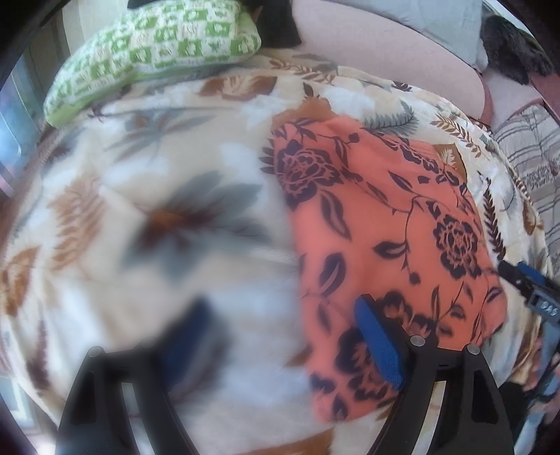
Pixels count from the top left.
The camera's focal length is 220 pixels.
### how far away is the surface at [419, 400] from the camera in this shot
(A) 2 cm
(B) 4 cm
(B) 4 cm

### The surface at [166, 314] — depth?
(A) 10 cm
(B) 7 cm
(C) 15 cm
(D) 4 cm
(C) 15 cm

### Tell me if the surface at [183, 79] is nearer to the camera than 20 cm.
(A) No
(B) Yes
(A) No

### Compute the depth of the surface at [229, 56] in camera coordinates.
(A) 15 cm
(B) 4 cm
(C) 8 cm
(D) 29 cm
(D) 29 cm

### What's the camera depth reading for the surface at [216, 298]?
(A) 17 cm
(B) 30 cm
(A) 17 cm

